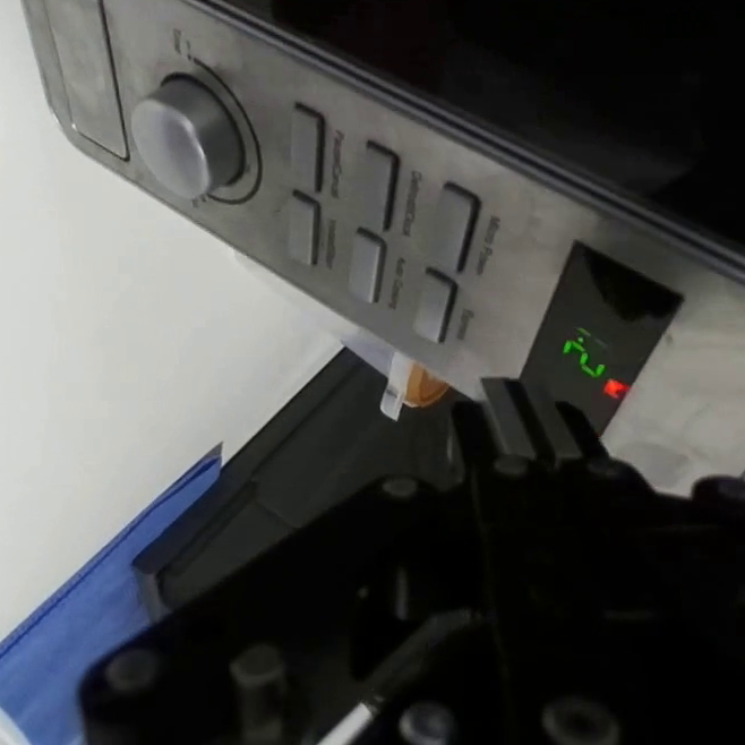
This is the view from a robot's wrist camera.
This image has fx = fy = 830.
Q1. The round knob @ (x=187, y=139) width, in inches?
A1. 1.2 in.

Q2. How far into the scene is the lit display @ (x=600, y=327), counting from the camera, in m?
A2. 0.183 m.

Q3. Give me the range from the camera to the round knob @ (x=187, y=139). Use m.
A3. 0.223 m.

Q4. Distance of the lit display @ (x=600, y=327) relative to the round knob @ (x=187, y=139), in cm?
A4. 11.9 cm.

